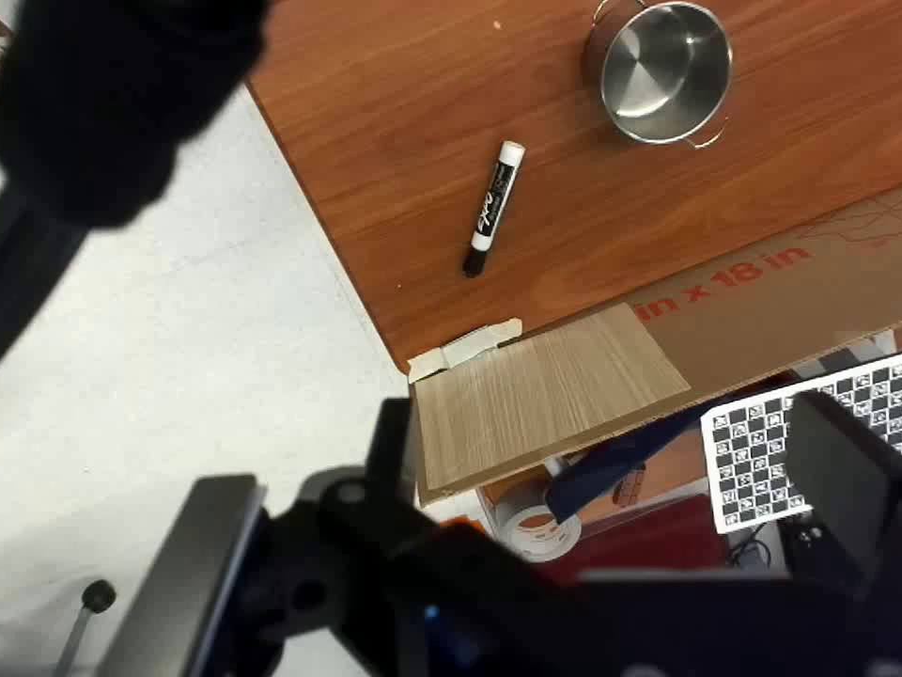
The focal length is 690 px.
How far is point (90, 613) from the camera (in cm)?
180.5
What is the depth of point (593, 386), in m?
0.542
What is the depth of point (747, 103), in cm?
57.1
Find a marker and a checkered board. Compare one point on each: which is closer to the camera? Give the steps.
Marker: at (494, 208), depth ~ 58.1 cm
Checkered board: at (748, 462), depth ~ 71.5 cm
Compare the depths: 58.1 < 71.5
Closer: marker
